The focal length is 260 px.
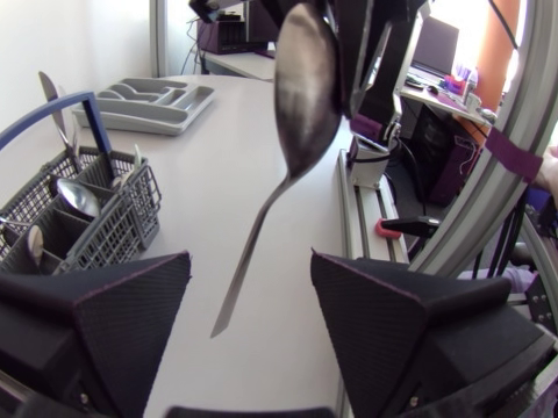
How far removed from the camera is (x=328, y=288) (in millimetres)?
91

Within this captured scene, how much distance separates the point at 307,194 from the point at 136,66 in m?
1.138

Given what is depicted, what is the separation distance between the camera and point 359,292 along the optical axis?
0.225 feet

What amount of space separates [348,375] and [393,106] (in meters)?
0.408

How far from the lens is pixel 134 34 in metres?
0.900

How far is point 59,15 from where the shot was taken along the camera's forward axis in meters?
0.448

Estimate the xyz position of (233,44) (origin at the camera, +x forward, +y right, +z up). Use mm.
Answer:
(1226, -232, 898)

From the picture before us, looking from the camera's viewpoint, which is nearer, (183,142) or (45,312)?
(45,312)

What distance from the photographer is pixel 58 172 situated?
0.269 meters

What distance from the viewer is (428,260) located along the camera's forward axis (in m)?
0.192

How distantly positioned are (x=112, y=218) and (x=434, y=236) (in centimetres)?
29.7

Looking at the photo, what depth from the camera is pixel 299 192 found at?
462mm

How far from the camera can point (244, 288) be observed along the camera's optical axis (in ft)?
1.030

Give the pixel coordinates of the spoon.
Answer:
(306, 81)

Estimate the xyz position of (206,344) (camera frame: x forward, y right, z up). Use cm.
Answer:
(25.3, -7.5, -14.9)

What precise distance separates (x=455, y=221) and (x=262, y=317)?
22.6 cm

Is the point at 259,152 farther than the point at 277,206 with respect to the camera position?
Yes

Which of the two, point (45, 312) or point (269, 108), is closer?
point (45, 312)
